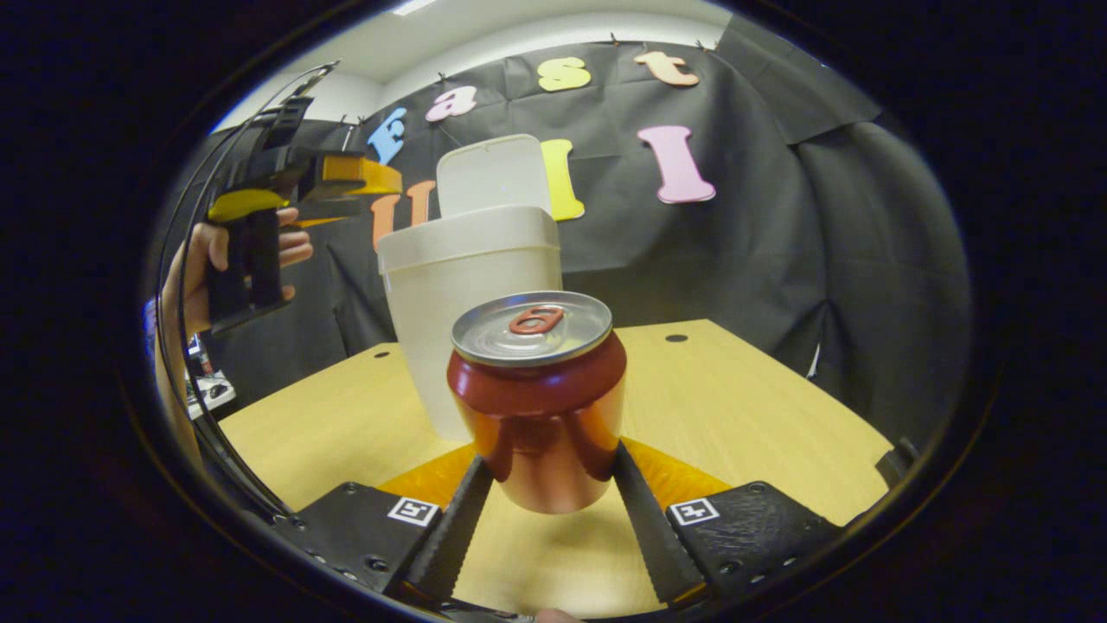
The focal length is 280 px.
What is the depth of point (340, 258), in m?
0.874
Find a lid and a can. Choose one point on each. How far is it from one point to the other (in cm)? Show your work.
Lid: at (532, 330), depth ≈ 8.8 cm
Can: at (536, 370), depth ≈ 7.7 cm
Offset in the image plane ≈ 1.3 cm
Depth offset = 8.8 - 7.7 = 1.1 cm
Total distance = √(offset in the image plane² + depth offset²) = √(1.3² + 1.1²) = 1.7 cm
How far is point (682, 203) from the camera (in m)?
0.627
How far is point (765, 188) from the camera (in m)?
0.528
